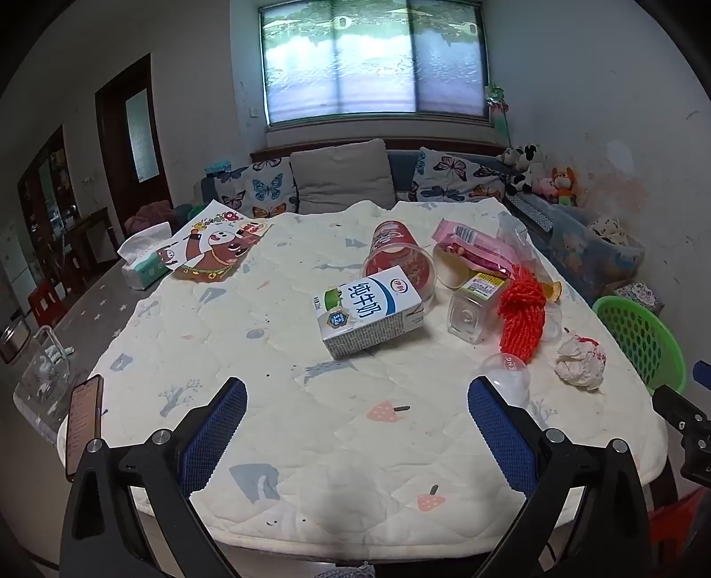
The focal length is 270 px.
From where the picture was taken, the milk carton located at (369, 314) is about 27.1 cm away.
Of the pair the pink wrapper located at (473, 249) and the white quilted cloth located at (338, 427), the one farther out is the pink wrapper.
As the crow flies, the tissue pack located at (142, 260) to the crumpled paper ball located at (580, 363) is 75.2 cm.
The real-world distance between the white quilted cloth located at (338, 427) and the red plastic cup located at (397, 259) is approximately 19.1 cm.
